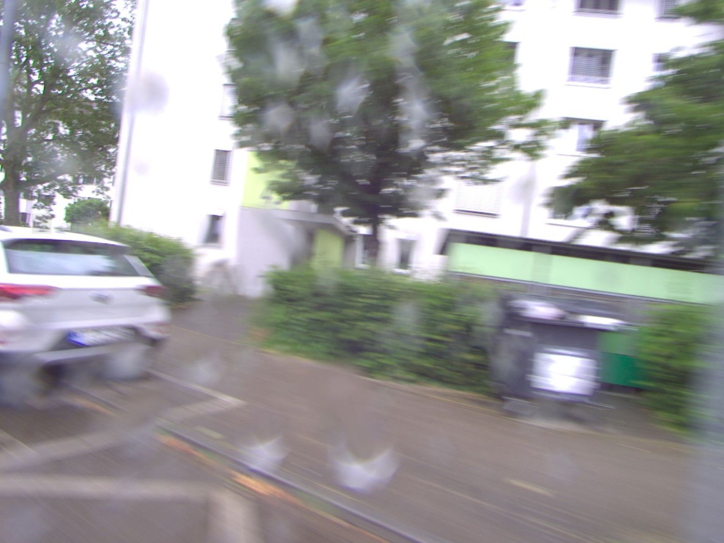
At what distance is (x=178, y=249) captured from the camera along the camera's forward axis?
1231 cm

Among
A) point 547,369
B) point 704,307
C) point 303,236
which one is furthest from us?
point 303,236

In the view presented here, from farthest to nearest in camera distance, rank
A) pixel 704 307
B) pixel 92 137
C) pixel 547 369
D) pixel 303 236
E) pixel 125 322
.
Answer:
pixel 92 137, pixel 303 236, pixel 704 307, pixel 547 369, pixel 125 322

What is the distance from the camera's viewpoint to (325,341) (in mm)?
6943

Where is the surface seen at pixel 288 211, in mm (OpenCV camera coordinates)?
(-2263, -1762, 13895)

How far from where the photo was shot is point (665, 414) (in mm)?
6108

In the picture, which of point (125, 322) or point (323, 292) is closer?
point (125, 322)

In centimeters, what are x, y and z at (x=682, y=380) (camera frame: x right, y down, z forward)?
(433, 141, 583)

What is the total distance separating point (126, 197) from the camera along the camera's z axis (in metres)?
19.7

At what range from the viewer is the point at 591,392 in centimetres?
505

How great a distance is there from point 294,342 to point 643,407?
5407mm

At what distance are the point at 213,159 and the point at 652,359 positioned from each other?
57.7 feet

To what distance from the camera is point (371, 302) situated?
6518mm

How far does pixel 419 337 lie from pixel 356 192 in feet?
13.7

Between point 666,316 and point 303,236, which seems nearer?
point 666,316

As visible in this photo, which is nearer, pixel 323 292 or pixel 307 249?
pixel 323 292

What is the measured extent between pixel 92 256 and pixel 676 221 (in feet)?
30.5

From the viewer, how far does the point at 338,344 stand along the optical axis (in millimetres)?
6797

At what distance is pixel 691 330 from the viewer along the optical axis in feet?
17.8

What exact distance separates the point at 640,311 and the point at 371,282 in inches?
170

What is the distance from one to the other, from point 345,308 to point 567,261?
386 cm

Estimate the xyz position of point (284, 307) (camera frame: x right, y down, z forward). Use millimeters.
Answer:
(-1312, 591, 7633)

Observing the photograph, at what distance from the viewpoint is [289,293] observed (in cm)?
765
